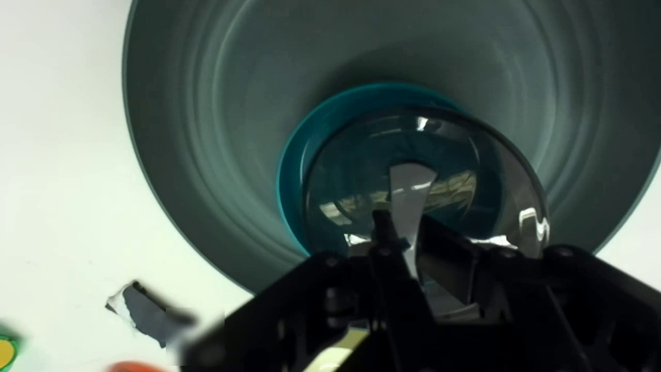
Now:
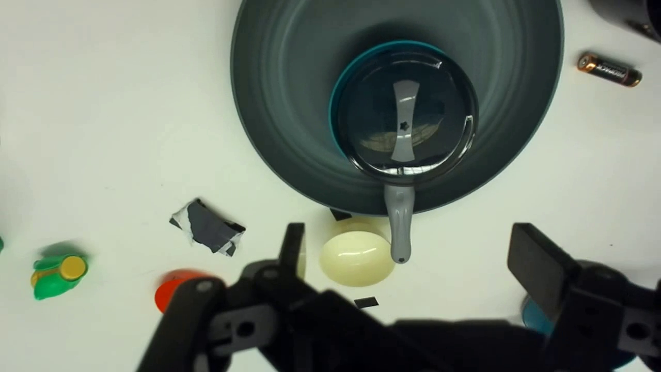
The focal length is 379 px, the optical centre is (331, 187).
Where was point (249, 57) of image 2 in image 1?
[162, 103]
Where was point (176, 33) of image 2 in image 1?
[76, 70]
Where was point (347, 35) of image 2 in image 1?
[310, 70]
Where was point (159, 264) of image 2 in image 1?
[102, 354]
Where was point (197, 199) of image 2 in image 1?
[134, 282]
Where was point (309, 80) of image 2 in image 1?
[261, 135]
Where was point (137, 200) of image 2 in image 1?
[64, 279]
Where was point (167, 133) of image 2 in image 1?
[84, 199]
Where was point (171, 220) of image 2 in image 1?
[107, 305]
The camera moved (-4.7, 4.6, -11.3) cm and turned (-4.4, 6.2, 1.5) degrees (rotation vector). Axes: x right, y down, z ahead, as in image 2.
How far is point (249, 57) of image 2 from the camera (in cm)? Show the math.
Match in image 1: (162, 103)
Lens distortion: small
With the camera's turn undone = (162, 103) rotated by (4.4, -6.2, -1.5) degrees = (103, 71)
Disparity in x = 103 - 249 = -146 px
Pixels from centre = 103 - 331 = -228 px
Depth = (focal length · move right - pixels from centre · move ahead) / disparity = (379 · (-4.7) - (-228) · (-11.3)) / (-146) = (-1781.3 - 2576.4) / (-146) = -4357.7 / (-146) = 29.8 cm
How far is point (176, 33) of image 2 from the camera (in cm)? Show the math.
Match in image 1: (76, 70)
Lens distortion: small
With the camera's turn undone = (76, 70) rotated by (4.4, -6.2, -1.5) degrees = (-1, 34)
Disparity in x = -1 - 176 = -177 px
Pixels from centre = -1 - 331 = -332 px
Depth = (focal length · move right - pixels from centre · move ahead) / disparity = (379 · (-4.7) - (-332) · (-11.3)) / (-177) = (-1781.3 - 3751.6) / (-177) = -5532.9 / (-177) = 31.3 cm
